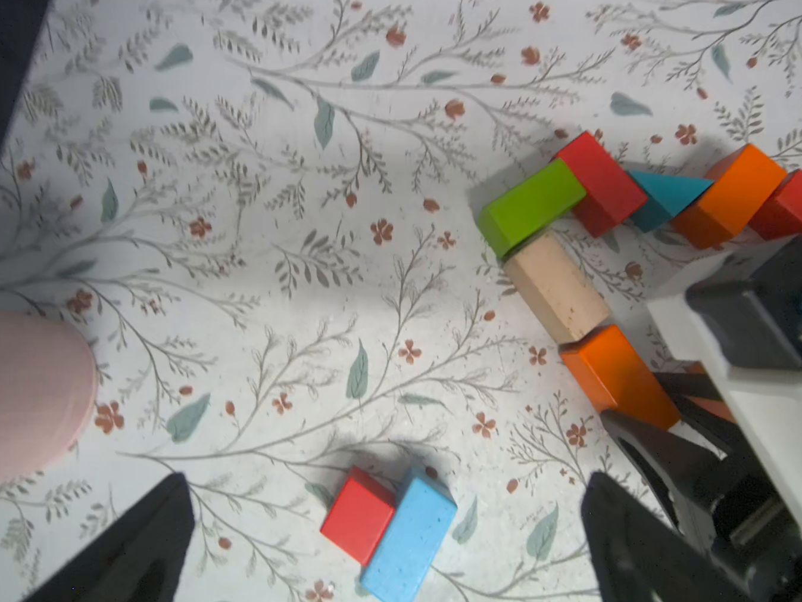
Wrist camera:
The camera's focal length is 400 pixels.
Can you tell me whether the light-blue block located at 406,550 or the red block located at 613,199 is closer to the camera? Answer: the light-blue block
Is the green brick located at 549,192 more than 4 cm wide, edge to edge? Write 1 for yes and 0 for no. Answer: 0
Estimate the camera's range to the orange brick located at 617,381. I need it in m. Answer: 0.229 m
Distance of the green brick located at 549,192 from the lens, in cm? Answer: 25.4 cm
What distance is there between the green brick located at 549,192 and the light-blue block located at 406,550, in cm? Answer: 21.0 cm
